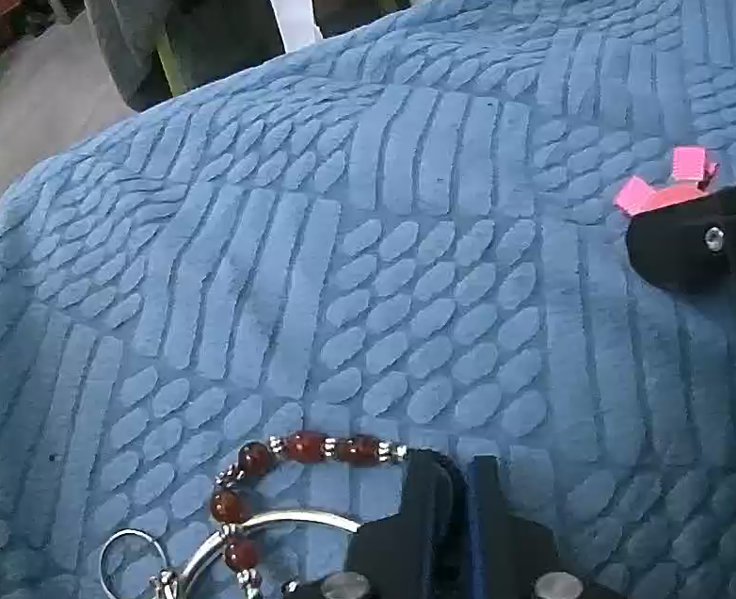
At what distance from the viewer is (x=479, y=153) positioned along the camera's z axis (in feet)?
0.586

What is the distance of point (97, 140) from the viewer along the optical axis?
212 millimetres

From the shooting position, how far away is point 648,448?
12.2 cm

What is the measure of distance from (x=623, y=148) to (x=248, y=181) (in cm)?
12.5

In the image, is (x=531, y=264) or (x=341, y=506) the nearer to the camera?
(x=341, y=506)

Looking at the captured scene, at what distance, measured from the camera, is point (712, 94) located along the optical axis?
0.607 ft

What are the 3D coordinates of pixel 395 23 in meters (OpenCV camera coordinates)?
(0.009, -0.115, 0.223)

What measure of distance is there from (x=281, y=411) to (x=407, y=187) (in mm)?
77

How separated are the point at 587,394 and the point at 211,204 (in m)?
0.128

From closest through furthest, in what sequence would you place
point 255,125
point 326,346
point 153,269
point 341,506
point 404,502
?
point 404,502
point 341,506
point 326,346
point 153,269
point 255,125

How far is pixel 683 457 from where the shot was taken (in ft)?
0.391

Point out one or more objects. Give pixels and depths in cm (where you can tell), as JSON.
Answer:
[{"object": "silver bangle", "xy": [312, 531]}, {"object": "red bead bracelet", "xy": [306, 447]}, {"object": "blue quilt", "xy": [557, 277], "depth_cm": 15.1}, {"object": "small ring", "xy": [134, 569]}]

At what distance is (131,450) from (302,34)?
0.243m

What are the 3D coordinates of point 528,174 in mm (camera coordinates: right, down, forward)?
(49, -39, 173)

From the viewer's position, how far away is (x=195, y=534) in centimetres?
12.6

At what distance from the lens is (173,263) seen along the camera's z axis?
17.0 centimetres

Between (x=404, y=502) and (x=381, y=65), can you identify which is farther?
(x=381, y=65)

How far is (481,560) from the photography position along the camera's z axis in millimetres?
84
